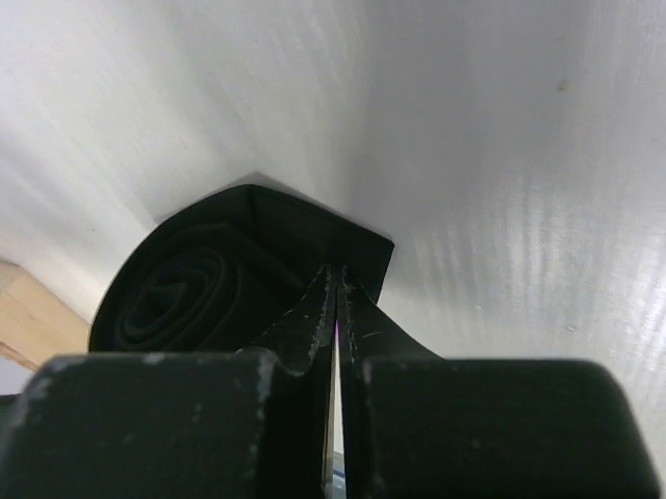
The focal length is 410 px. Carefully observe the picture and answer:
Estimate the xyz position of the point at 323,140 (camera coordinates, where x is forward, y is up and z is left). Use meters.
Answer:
(0.124, 0.037, 0.003)

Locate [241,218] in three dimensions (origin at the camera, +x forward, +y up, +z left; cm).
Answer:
(15.9, 1.6, 3.6)

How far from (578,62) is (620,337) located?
0.090 meters

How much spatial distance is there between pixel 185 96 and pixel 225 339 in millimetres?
87

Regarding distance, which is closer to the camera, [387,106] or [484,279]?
[387,106]

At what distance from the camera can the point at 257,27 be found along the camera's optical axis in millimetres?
108

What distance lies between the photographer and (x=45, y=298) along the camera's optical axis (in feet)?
1.140

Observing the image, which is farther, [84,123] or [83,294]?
[83,294]

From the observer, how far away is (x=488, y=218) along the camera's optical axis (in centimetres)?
11.8

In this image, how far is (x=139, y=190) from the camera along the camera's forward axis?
182mm

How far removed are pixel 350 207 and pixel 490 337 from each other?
0.074m

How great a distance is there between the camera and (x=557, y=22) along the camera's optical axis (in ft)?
0.266

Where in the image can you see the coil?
[187, 291]

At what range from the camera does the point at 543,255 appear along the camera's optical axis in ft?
0.390

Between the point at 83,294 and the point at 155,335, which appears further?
the point at 83,294

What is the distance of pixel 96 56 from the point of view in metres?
0.139

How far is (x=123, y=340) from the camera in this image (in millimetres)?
163

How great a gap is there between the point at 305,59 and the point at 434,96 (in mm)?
37
